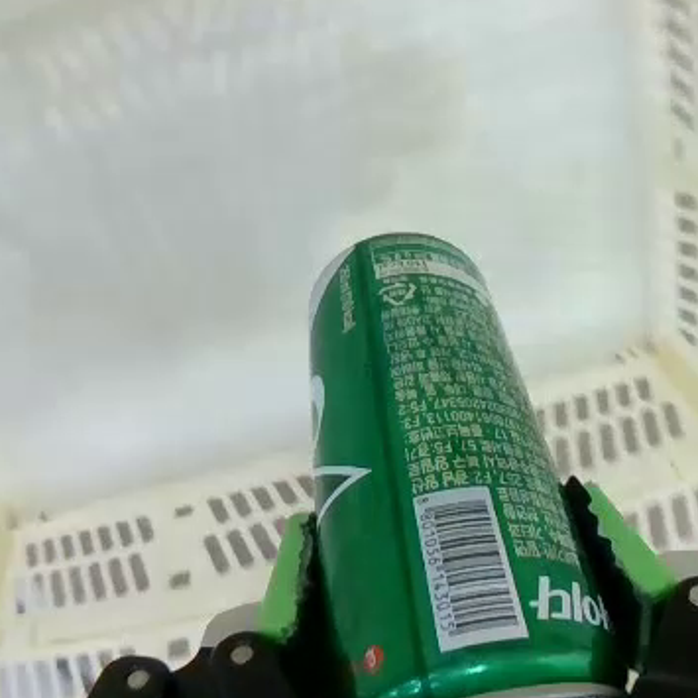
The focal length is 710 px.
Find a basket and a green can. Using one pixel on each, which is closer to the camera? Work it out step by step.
Basket: pixel (689, 93), depth ≈ 25.5 cm
Green can: pixel (470, 628), depth ≈ 9.6 cm
Compare the depths: 9.6 < 25.5
Closer to the camera: green can
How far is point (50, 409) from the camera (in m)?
0.312
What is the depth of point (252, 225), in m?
0.288
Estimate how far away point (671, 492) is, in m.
0.285
